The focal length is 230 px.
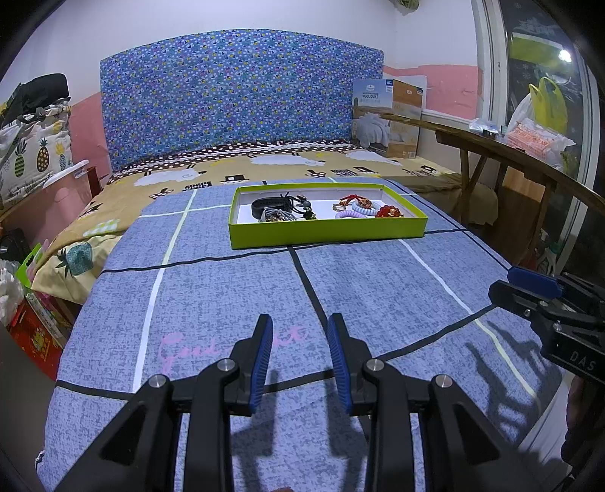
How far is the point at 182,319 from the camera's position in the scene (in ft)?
0.60

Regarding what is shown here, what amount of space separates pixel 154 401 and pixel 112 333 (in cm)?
16.3

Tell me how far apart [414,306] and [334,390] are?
120 millimetres

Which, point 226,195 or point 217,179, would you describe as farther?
point 217,179

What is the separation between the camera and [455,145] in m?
0.53

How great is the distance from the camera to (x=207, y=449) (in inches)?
1.61

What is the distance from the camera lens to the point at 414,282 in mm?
234

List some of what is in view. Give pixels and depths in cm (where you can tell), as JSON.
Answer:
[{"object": "red bead bracelet", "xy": [390, 212]}, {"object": "shallow green tray", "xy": [327, 227], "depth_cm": 28.1}, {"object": "blue checked bedspread", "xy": [227, 295], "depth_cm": 21.2}, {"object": "black band", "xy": [271, 203]}]

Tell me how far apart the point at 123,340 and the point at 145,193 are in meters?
0.72

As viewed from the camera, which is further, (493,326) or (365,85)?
(365,85)

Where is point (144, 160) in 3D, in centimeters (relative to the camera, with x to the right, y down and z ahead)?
(-96.7, -62.4, 112.4)

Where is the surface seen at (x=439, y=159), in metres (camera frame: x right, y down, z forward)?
(0.901, -0.647, 1.195)

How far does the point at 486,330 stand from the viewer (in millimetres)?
170

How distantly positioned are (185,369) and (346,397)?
0.429ft

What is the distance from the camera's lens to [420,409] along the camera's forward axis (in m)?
0.06

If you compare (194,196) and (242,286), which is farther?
(194,196)

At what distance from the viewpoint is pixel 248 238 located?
0.27 m

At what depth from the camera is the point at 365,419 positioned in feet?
0.39
